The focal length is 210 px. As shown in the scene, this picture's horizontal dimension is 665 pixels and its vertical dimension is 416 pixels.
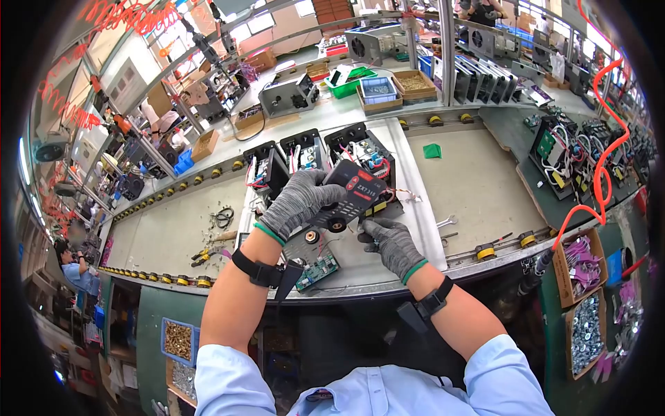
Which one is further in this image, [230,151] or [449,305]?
[230,151]

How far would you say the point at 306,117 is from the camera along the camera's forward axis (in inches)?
35.33

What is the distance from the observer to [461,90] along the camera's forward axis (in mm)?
696

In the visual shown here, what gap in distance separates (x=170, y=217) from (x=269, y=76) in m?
1.382

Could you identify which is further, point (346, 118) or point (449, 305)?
point (346, 118)

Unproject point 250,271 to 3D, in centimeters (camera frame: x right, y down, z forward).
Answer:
(-13.1, 9.2, 28.4)

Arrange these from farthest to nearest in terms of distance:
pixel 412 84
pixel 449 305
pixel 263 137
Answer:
pixel 263 137 > pixel 412 84 > pixel 449 305

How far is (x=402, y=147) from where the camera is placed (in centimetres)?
65.7

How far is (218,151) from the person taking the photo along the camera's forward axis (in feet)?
3.161

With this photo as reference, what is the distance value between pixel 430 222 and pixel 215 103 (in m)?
1.479

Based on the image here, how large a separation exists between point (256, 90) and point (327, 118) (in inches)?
40.42

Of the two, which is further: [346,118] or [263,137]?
[263,137]

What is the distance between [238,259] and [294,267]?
0.092 m

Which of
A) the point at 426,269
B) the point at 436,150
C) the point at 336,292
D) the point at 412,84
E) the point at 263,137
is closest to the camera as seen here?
the point at 426,269

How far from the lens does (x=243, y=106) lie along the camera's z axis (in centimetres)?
142.0

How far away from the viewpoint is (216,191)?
0.913 metres

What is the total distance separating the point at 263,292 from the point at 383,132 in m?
0.639

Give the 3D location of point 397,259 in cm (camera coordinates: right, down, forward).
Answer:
(10.5, 9.2, 37.0)

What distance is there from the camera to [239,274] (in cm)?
27.7

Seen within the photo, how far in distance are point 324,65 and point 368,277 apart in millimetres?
1602

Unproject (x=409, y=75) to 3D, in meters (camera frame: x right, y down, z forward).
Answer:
(0.327, -0.624, 0.814)

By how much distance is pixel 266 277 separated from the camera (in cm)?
29.9

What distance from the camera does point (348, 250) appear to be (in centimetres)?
51.8
